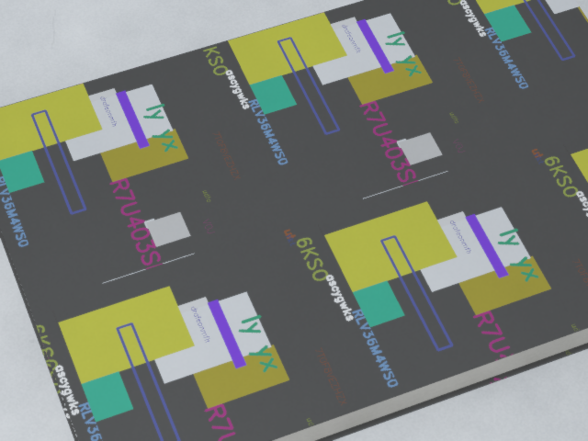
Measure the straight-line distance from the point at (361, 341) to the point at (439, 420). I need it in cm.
around 3.4 cm

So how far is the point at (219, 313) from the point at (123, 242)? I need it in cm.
around 3.9 cm

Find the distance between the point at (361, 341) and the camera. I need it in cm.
around 48.6 cm

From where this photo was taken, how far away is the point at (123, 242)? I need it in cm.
around 50.4 cm

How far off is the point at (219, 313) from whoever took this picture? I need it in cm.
around 49.0 cm

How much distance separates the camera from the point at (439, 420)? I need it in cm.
around 48.9 cm

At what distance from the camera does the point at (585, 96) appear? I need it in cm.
around 54.0 cm

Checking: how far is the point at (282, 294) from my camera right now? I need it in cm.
around 49.5 cm

